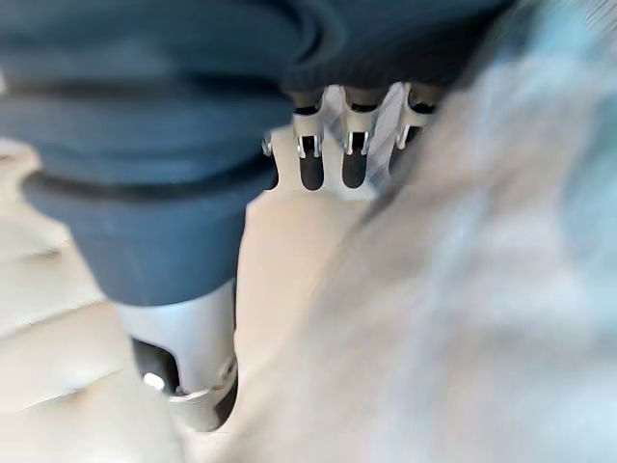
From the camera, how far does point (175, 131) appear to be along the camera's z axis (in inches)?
1.77

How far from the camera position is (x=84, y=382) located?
0.642 meters

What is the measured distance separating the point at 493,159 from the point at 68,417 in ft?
2.705

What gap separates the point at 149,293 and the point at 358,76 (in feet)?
0.208

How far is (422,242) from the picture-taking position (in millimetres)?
68

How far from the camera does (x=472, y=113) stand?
0.068 meters

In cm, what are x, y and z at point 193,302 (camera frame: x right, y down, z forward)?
(-2.1, 1.1, 6.1)

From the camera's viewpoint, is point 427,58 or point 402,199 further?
point 402,199

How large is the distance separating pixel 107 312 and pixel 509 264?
84.3 cm

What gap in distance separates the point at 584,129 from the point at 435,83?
0.037 metres

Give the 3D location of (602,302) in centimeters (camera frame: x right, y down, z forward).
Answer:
(5.1, 0.9, 5.0)

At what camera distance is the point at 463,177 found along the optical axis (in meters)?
0.065

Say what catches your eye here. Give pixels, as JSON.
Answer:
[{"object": "fabric", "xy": [463, 290]}]

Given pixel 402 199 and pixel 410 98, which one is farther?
pixel 410 98

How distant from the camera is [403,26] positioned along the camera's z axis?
2.13 inches

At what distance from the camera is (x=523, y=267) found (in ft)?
0.178

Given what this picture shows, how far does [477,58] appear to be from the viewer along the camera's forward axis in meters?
0.061
